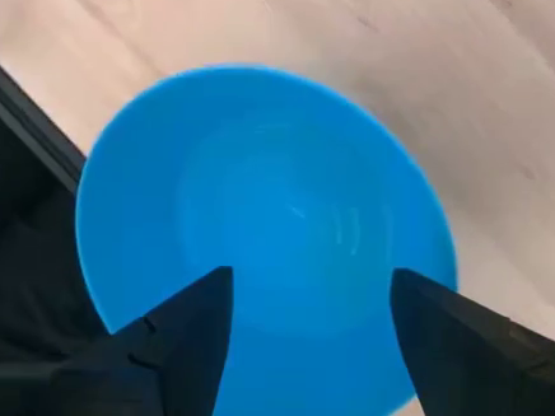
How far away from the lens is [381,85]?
0.437 ft

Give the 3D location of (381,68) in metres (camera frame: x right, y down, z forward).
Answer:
(0.033, -0.045, 0.132)

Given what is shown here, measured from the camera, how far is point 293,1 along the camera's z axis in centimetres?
13.5

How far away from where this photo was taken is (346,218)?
0.475 feet

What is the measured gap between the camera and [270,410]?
13.0 centimetres

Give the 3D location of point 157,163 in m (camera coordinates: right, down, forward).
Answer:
(-0.040, -0.015, 0.137)

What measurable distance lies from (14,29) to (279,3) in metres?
0.119

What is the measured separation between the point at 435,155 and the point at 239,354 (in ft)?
0.320

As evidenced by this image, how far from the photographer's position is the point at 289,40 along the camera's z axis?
13.8 cm

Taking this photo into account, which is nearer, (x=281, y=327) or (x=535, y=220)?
(x=535, y=220)

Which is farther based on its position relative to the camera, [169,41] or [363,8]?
[169,41]

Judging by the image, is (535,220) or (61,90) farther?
(61,90)

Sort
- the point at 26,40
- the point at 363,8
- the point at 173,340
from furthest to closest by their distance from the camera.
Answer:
the point at 26,40 → the point at 363,8 → the point at 173,340

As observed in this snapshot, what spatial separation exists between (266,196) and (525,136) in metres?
0.086

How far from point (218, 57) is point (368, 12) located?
2.13 inches

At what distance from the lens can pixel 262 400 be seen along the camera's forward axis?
0.134 m

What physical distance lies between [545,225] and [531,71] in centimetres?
4.8

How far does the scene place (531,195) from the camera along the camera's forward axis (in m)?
0.128

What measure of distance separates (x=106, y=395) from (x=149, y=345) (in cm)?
2.1

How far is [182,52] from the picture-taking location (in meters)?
0.153

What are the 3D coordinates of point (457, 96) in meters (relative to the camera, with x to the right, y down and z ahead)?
(0.056, -0.035, 0.127)

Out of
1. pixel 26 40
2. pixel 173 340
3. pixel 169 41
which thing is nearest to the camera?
pixel 173 340

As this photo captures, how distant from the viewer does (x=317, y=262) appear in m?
0.155
